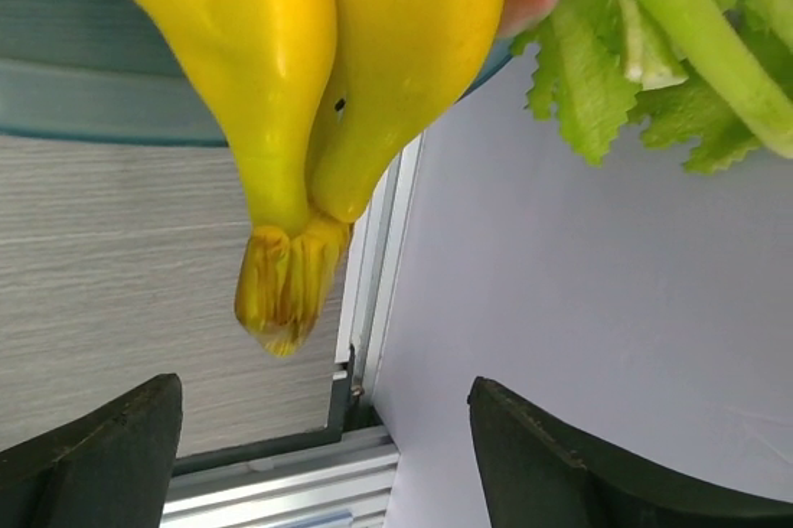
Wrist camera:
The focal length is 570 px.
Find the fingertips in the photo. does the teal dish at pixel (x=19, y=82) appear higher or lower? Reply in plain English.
The teal dish at pixel (x=19, y=82) is higher in the photo.

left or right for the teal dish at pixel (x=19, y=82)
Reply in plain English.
Pretty sure it's left.

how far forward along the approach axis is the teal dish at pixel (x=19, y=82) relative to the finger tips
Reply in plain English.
About 1.4 in.

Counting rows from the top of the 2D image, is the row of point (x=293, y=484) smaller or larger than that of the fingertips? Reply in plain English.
The row number is larger for point (x=293, y=484).

